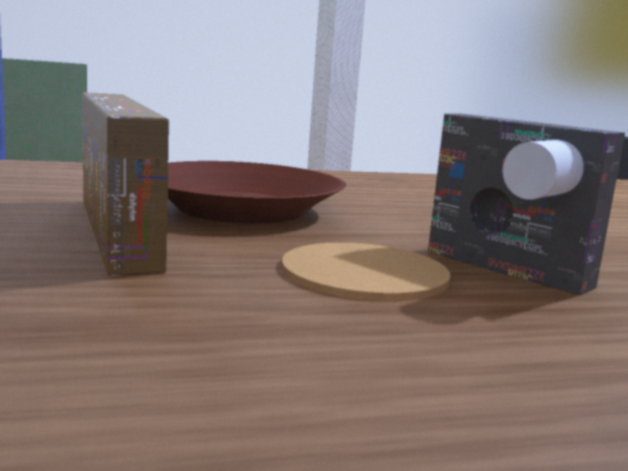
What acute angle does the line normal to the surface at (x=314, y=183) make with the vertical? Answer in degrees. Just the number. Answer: 35
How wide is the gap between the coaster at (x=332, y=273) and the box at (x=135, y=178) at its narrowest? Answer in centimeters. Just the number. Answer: 5.7
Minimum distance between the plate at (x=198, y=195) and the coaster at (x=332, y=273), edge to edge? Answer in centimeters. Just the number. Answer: 4.2
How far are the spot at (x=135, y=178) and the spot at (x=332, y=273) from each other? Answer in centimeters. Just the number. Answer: 10.2
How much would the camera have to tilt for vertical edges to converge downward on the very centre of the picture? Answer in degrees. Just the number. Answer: 76
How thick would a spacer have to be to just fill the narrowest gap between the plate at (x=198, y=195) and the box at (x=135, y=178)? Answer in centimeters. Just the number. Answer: 0.4
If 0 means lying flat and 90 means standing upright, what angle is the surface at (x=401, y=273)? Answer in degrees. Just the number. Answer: 0
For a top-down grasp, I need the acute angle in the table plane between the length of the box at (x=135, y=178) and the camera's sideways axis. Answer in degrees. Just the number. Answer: 68
